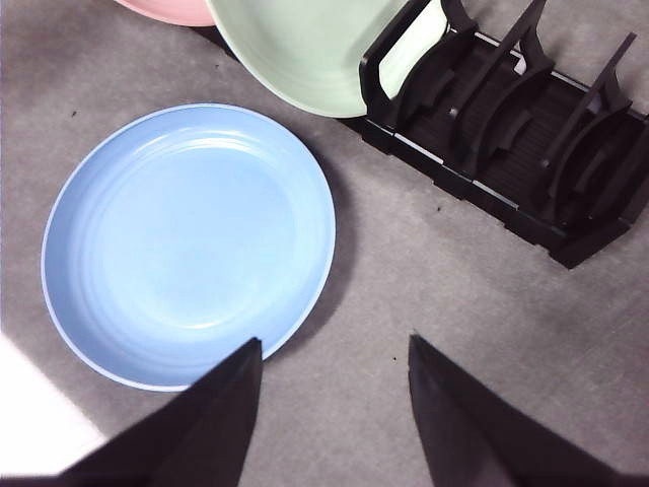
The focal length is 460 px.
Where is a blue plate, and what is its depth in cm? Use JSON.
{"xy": [188, 237], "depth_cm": 32.5}
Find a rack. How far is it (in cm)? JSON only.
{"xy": [527, 152], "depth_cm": 31.7}
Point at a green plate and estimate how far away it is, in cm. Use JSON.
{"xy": [313, 51], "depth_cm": 30.9}
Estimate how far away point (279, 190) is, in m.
0.329
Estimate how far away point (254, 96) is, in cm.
36.5
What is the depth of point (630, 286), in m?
0.295
